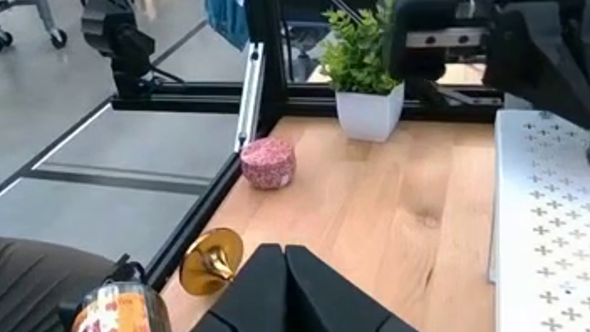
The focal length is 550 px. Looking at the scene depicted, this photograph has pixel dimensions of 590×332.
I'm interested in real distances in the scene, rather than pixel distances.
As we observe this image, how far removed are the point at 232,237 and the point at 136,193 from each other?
1797mm

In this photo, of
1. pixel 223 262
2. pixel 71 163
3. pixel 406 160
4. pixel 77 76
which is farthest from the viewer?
pixel 77 76

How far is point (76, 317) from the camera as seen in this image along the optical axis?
0.392 meters

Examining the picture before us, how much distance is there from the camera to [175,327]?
0.456m

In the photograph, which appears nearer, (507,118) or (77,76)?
(507,118)

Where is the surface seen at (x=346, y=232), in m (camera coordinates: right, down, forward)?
(0.048, 0.065, 0.542)

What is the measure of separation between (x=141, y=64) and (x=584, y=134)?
0.645 metres

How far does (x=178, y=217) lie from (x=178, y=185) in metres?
0.222

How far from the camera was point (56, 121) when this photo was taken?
111.14 inches

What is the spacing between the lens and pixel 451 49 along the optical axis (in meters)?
0.363

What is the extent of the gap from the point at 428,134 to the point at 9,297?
70.1cm

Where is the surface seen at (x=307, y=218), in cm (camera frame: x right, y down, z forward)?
(1.1, 5.5, 56.7)

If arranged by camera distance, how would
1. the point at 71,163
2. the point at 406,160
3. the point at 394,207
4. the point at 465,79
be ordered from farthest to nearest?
the point at 71,163 > the point at 465,79 > the point at 406,160 > the point at 394,207

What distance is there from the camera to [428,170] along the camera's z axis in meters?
0.619

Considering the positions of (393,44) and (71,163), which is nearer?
(393,44)

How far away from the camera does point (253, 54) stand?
2.368 ft

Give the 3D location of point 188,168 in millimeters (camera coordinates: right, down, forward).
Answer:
(-459, 11, 2292)

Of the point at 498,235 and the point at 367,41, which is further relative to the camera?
the point at 367,41

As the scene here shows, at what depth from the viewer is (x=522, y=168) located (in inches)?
13.19

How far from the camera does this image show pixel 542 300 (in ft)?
0.803

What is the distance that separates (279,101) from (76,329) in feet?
1.506

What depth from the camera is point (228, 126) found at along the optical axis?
8.544ft

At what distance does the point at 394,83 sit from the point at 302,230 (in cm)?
20.8
